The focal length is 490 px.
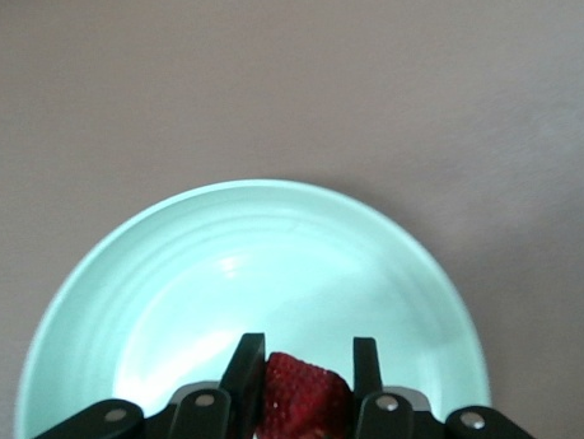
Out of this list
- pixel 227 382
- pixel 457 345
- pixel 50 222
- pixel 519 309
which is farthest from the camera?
pixel 50 222

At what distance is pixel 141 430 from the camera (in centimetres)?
11.6

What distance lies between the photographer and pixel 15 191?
0.260 metres

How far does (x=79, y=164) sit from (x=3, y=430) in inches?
5.10

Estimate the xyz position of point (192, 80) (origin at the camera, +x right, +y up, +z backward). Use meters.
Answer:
(-0.051, 0.073, -0.260)

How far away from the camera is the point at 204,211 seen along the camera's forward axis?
23.3 centimetres

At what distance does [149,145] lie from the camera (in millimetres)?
258

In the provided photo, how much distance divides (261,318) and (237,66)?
130mm

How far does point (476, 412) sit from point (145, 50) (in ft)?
0.775

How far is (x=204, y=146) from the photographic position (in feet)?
0.839

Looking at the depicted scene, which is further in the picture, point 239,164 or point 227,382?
point 239,164

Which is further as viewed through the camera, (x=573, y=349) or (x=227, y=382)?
(x=573, y=349)

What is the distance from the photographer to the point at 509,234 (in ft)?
0.788

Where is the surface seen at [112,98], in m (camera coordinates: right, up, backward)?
(-0.093, 0.063, -0.262)

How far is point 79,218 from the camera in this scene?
256 millimetres

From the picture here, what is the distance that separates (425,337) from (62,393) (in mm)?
164

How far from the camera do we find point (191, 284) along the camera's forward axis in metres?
0.242

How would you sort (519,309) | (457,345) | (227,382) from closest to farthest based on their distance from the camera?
(227,382) < (457,345) < (519,309)

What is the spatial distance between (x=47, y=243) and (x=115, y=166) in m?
0.050

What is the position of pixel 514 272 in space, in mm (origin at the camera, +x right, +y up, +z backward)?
(111, -27, -238)

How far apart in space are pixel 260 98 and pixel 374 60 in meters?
0.064

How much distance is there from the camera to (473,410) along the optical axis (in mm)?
110

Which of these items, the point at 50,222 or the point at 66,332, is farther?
the point at 50,222
